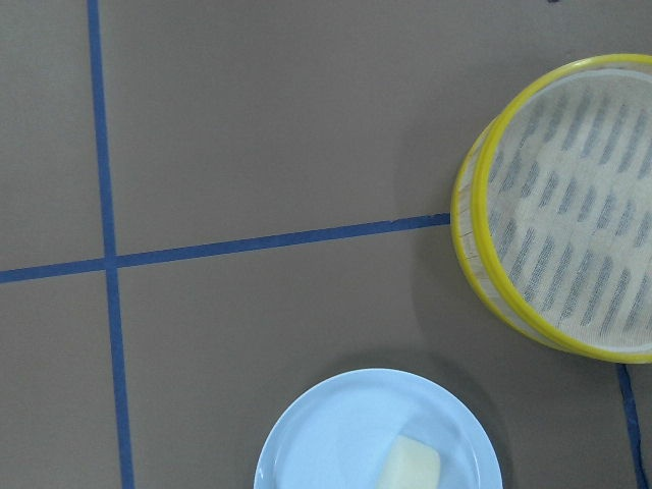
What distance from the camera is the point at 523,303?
320 mm

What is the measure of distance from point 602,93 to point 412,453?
31.8cm

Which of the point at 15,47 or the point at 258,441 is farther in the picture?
the point at 15,47

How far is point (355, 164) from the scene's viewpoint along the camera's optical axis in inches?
15.64

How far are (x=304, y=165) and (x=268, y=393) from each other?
18.9cm

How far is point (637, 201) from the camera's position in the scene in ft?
1.20

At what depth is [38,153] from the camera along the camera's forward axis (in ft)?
1.31

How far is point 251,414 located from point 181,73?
11.43 inches

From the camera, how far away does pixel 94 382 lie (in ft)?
1.25

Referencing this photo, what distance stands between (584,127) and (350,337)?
24.8cm

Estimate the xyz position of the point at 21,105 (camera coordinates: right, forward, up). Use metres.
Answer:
(-0.261, 0.405, 0.122)

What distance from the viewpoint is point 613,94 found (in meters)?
0.37

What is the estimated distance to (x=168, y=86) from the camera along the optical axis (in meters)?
0.41

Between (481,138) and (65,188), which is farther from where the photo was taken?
(65,188)

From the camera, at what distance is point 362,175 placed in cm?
39.6

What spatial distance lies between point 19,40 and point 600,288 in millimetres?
523

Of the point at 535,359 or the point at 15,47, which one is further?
the point at 15,47

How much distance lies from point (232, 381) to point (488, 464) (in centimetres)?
20.6

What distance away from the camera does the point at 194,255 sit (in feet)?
1.28

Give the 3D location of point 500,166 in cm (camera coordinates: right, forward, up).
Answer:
(13.5, 36.9, 6.3)

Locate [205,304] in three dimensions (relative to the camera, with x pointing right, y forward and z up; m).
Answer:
(-0.099, 0.387, -0.046)
